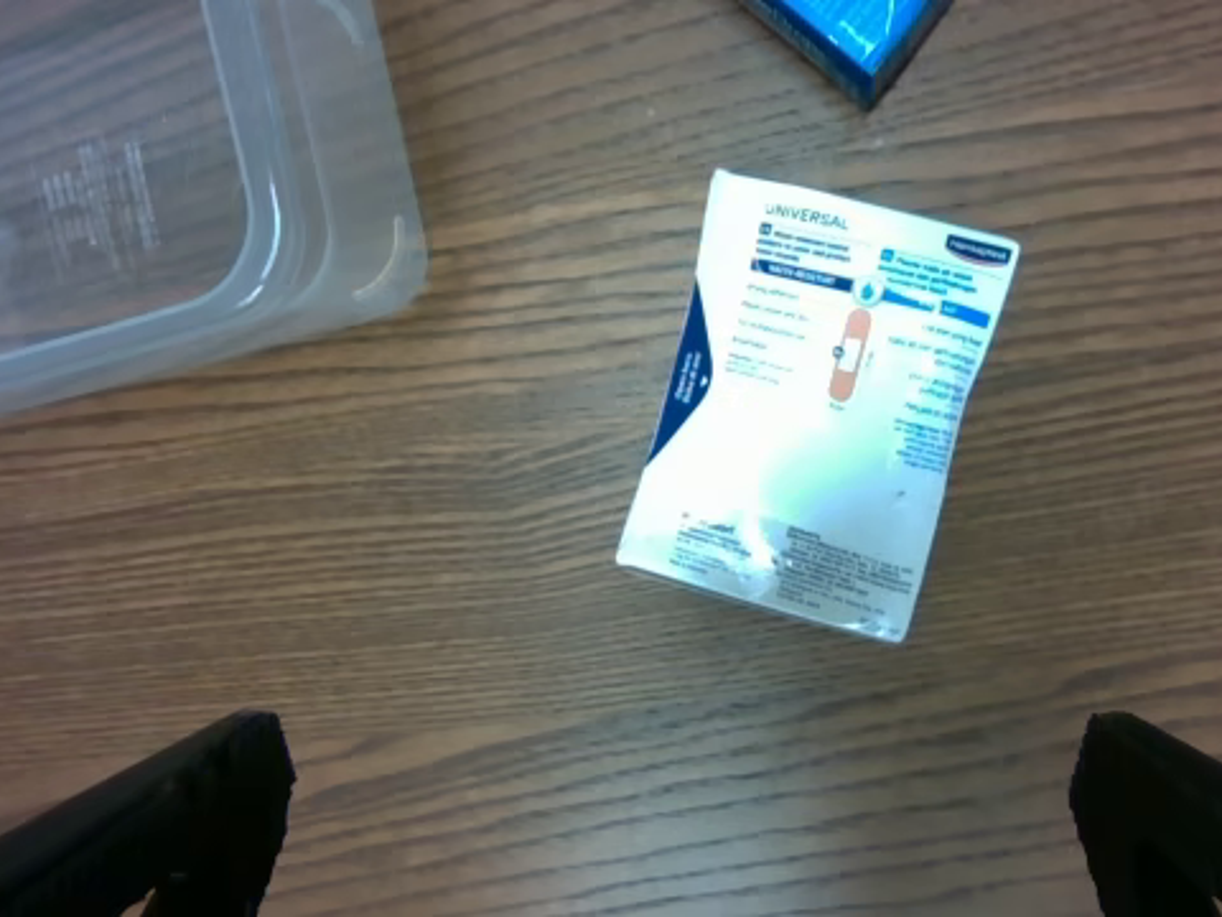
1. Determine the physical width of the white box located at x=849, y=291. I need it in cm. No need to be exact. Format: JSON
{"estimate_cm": 7}
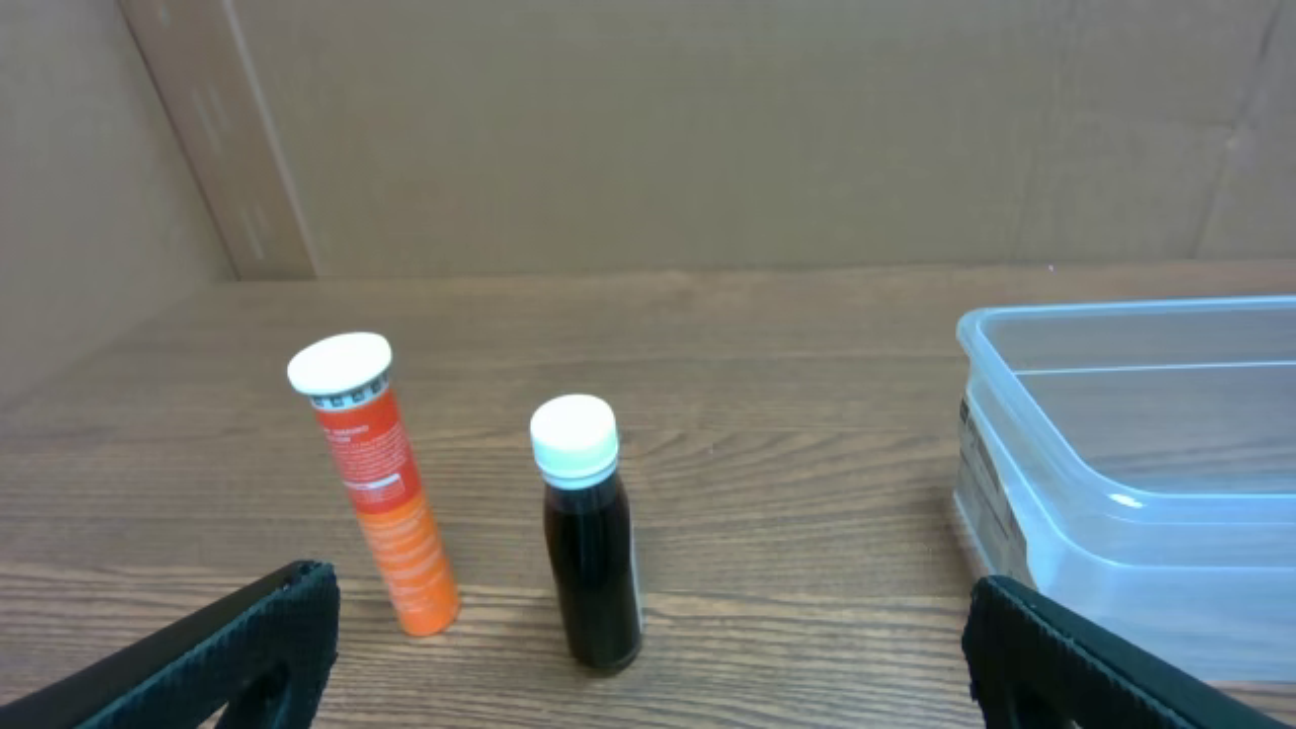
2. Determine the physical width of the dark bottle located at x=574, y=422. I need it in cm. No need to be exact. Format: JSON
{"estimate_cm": 3}
